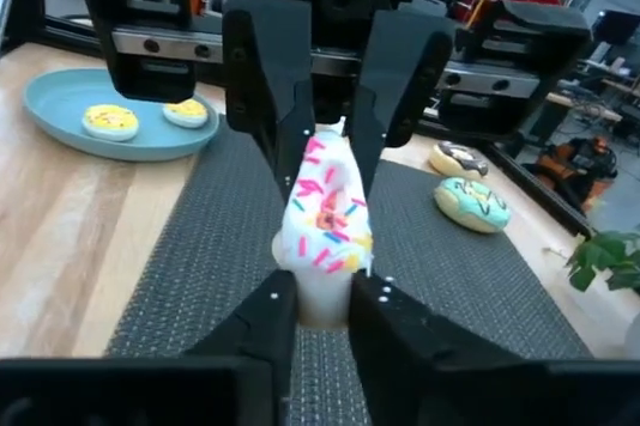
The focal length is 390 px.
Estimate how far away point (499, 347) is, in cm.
6.2
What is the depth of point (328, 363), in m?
0.236
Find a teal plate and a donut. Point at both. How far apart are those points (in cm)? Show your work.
Teal plate: at (62, 91), depth ≈ 40.1 cm
Donut: at (470, 204), depth ≈ 41.9 cm
Offset in the image plane ≈ 44.8 cm
Depth offset = 41.9 - 40.1 = 1.8 cm
Straight-line distance = √(offset in the image plane² + depth offset²) = √(44.8² + 1.8²) = 44.8 cm
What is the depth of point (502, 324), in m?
0.313
